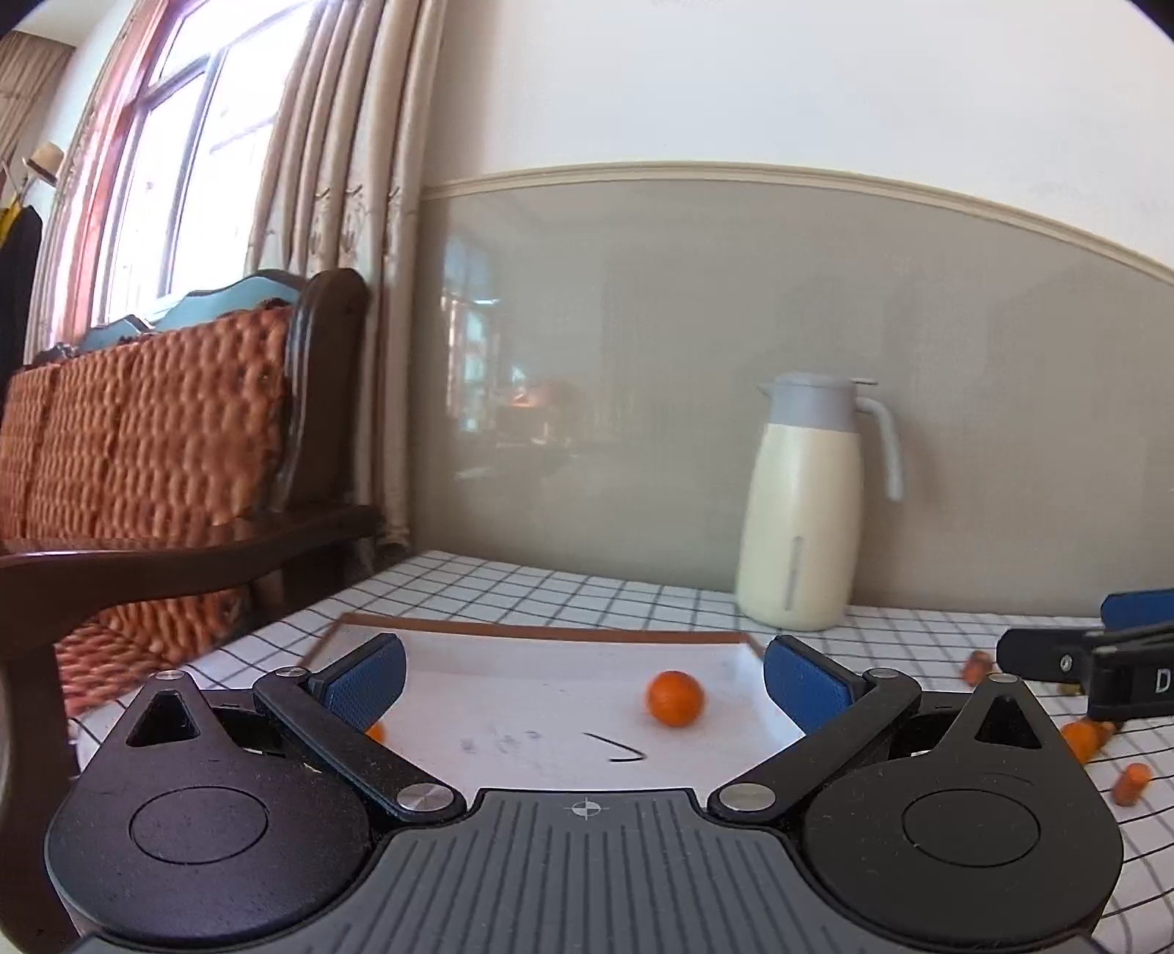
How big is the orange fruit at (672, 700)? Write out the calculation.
True size ≈ 3.8 cm
Edges: (655, 718), (695, 678)
Size in pixels = √((695 - 655)² + (718 - 678)²) = 57 px
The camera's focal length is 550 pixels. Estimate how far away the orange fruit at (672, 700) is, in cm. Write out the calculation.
Depth = focal length × true size / size in pixels = 550 × 3.8 / 57 = 36.7 cm
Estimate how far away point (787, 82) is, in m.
0.581
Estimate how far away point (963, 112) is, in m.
0.509
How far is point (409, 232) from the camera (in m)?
0.703
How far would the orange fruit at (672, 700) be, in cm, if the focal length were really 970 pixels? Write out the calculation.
Depth = focal length × true size / size in pixels = 970 × 3.8 / 57 = 64.7 cm
